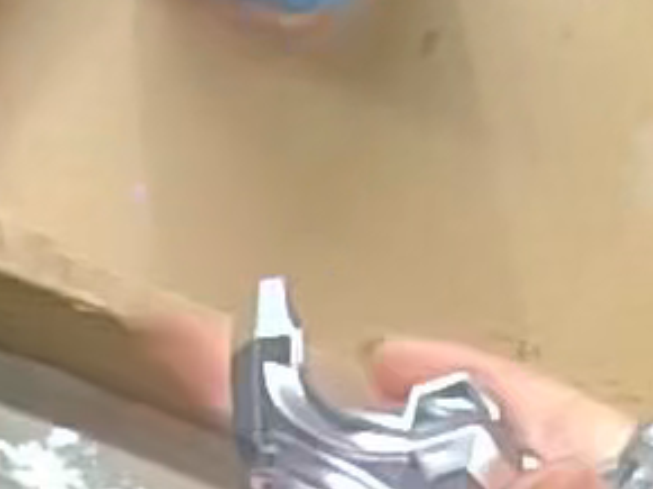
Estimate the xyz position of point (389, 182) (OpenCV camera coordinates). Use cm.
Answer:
(1.8, -1.7, 46.4)

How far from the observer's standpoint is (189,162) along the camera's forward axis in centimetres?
46.1

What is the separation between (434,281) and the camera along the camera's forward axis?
452 mm

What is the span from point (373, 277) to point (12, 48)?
0.404 ft

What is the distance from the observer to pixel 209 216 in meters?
0.454

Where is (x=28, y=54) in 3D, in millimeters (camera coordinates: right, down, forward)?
(-84, -54, 476)

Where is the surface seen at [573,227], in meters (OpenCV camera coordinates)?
(0.069, -0.005, 0.455)

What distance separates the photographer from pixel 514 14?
483 mm

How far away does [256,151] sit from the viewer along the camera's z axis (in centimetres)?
46.5

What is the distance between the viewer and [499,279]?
1.481ft

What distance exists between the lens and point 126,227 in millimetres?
448

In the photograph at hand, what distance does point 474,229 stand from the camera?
45.8 cm

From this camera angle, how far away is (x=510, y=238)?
1.496 ft
